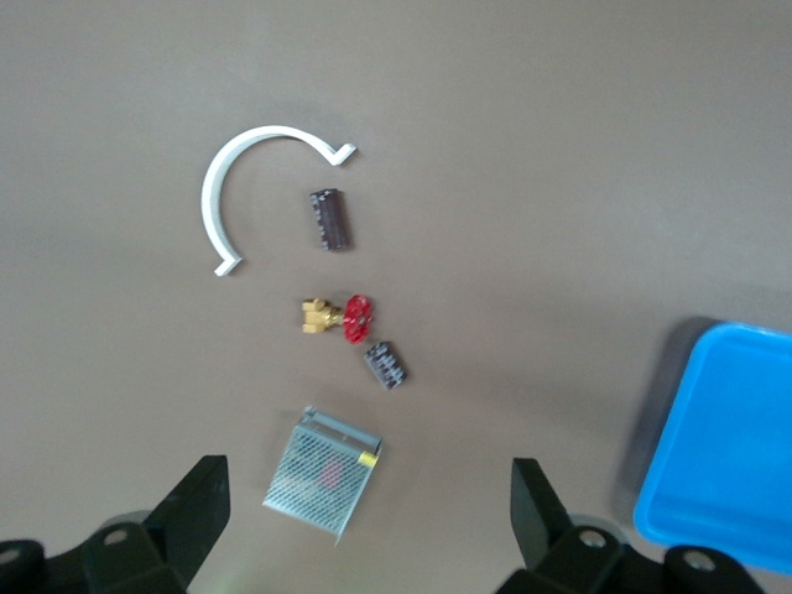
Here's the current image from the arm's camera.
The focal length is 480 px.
1. As seen in this image, should the gripper go down or up to get clear of the dark electrolytic capacitor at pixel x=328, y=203?
down
2. Determine whether the gripper lies to the right or left of the white curved clip in image coordinates.
right
3. How should the gripper move laterally to line up with the dark electrolytic capacitor: to the right or to the left?
left
4. Gripper should close in on the white curved clip. Down or up in the image?
up
